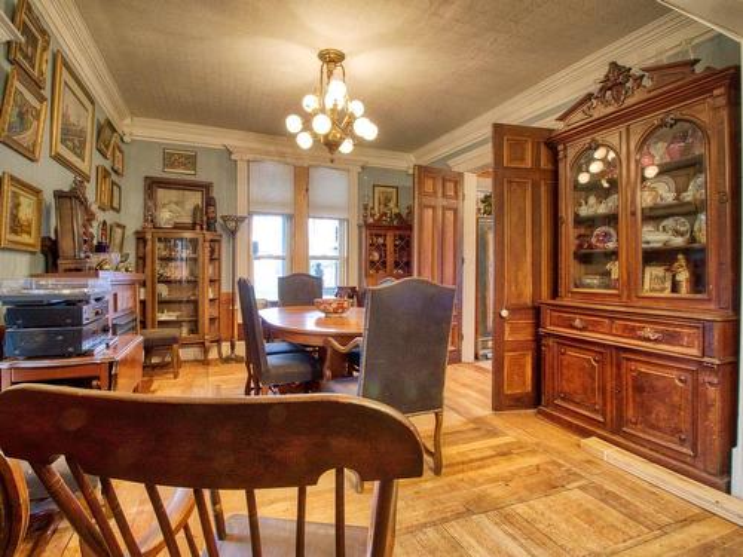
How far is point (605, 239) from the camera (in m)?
2.73
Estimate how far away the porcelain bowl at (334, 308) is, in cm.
283.6
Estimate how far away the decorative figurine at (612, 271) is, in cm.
262.3
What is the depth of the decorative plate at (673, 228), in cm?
230.9
